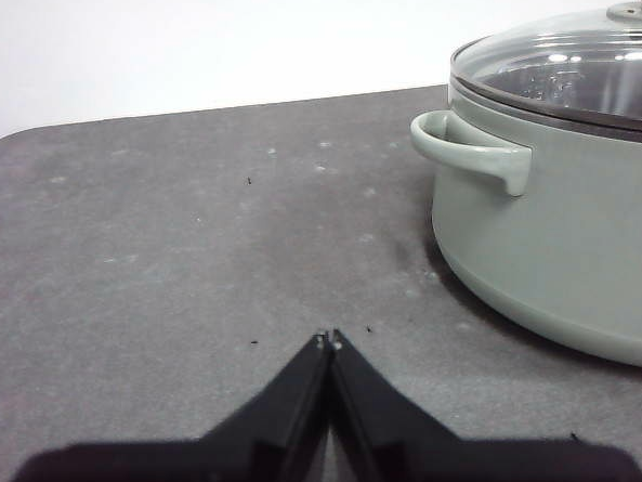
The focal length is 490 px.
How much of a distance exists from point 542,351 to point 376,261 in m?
0.13

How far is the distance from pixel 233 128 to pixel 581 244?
0.52 metres

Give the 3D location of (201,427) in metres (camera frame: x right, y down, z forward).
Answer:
(-0.061, 0.096, 0.253)

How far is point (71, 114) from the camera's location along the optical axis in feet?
2.38

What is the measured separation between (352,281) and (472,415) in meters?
0.13

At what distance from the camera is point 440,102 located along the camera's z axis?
692 mm

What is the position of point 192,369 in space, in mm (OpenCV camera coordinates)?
(-75, 75, 287)

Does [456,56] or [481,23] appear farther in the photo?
[481,23]

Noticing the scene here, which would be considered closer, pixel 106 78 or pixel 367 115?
pixel 367 115

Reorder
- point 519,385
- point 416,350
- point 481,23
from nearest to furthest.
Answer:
point 519,385 → point 416,350 → point 481,23

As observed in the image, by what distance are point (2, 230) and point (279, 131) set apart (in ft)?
1.07

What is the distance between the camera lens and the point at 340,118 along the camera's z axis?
663 millimetres

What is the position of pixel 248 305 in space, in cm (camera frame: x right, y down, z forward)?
(-4.9, 4.4, 33.4)

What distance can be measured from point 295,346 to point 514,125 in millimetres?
173

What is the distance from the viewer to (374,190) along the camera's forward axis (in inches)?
18.65

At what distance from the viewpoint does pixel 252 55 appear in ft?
2.38

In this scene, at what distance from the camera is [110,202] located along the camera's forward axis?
1.605 ft

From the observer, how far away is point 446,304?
32.0 centimetres

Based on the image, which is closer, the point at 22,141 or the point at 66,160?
the point at 66,160

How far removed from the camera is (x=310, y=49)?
0.73 meters

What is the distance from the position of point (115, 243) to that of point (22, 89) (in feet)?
1.41

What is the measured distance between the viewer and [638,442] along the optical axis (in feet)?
0.74

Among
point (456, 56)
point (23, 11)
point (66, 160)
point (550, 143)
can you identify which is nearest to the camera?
point (550, 143)
